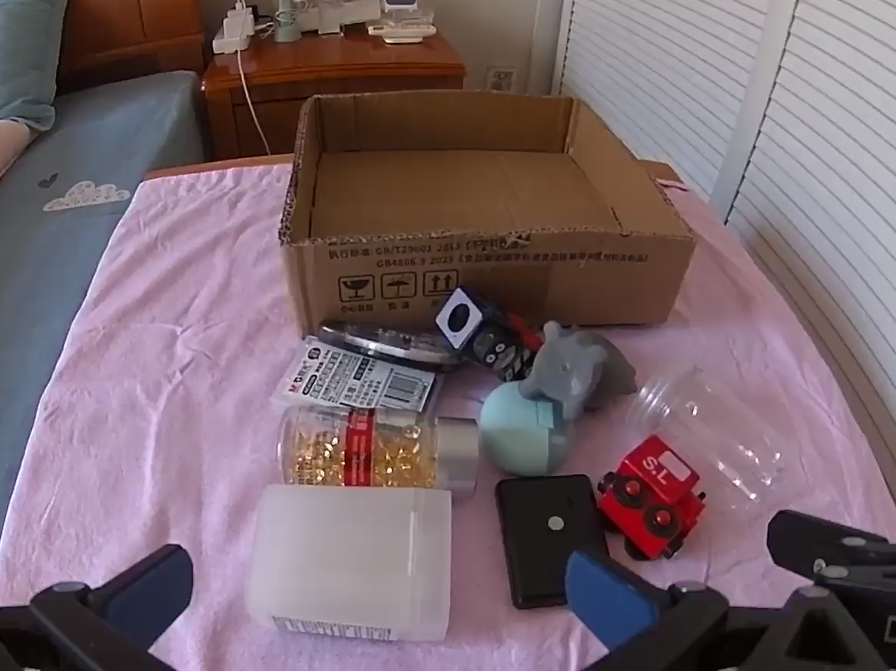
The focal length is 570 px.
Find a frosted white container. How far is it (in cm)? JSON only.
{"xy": [342, 562], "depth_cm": 22.5}
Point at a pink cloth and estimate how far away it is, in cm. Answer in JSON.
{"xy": [154, 434], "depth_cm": 31.4}
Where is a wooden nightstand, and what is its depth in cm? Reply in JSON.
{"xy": [355, 63], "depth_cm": 88.0}
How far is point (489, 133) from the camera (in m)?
0.483
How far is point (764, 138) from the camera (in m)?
0.555
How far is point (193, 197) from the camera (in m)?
0.475
